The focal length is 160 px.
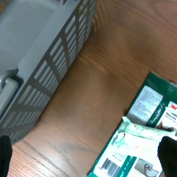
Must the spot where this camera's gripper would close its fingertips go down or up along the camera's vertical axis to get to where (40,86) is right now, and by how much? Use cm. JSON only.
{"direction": "up", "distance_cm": 3.6}

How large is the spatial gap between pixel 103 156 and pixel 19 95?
281mm

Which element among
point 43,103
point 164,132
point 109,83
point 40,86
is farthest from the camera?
point 109,83

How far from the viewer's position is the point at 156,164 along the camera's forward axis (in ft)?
1.177

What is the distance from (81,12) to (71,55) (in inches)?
4.28

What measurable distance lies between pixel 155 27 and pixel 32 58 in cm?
40.9

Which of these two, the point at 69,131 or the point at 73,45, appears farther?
the point at 69,131

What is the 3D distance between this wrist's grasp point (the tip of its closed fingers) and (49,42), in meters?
0.093

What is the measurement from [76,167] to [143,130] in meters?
0.177

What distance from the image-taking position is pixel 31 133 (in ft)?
1.259

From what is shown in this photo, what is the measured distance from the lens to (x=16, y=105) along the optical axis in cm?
17.2

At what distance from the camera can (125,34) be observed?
439mm

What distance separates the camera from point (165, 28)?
445mm

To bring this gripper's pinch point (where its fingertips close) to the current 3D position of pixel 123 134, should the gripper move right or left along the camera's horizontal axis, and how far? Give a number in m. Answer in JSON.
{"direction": "right", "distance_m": 0.080}

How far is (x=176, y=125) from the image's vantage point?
37.8cm

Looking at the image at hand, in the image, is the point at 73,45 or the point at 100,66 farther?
the point at 100,66

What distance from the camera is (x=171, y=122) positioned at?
1.244 ft

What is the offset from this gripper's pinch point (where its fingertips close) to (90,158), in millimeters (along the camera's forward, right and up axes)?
(280, 9, -130)

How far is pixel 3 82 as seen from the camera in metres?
0.134

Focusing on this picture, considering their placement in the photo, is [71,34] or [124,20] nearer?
[71,34]

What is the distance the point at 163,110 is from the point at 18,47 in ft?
1.284

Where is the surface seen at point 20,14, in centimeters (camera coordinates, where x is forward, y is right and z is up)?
(42.2, -18.3, 20.1)

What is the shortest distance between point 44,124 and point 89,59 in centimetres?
20.1

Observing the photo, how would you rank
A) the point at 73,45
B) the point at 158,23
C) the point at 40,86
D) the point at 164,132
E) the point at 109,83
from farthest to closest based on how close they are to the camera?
the point at 158,23 → the point at 109,83 → the point at 164,132 → the point at 73,45 → the point at 40,86

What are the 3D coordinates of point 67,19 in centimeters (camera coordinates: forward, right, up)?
(14.5, -1.9, 6.3)

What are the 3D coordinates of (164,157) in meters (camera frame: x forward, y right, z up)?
(0.090, 0.042, -0.039)

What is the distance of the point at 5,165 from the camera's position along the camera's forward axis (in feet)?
0.298
